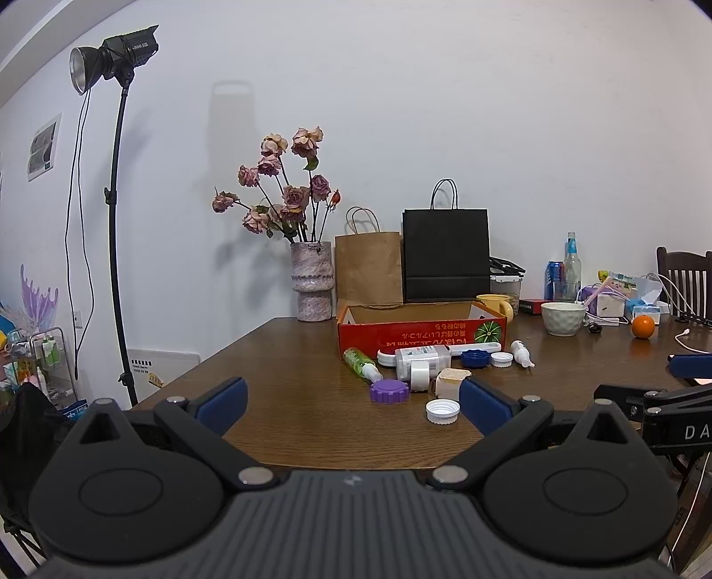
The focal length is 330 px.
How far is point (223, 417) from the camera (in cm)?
11.4
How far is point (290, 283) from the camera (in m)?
1.10
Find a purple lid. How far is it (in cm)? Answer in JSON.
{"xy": [384, 390], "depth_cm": 43.3}
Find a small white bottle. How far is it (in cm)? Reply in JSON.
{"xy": [520, 352], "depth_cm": 52.3}
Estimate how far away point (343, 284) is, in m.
1.03
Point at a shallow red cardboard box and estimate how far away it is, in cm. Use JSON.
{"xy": [367, 328], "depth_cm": 60.0}
